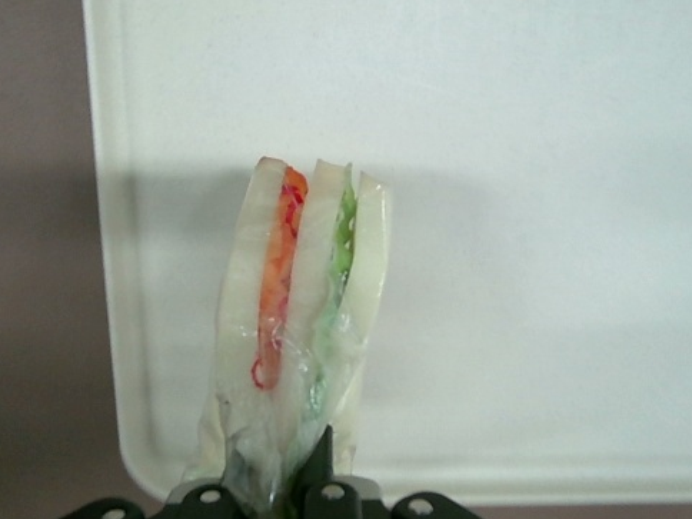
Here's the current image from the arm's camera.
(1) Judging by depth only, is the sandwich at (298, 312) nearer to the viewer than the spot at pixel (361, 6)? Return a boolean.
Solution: true
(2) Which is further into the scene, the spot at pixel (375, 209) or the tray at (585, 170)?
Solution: the tray at (585, 170)
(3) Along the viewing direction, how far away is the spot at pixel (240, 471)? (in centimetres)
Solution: approx. 13.0 centimetres
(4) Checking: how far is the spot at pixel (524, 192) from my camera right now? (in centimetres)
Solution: approx. 25.3 centimetres
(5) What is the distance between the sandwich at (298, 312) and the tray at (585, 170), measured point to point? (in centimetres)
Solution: approx. 16.5 centimetres
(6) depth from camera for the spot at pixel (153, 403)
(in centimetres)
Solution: approx. 27.5 centimetres
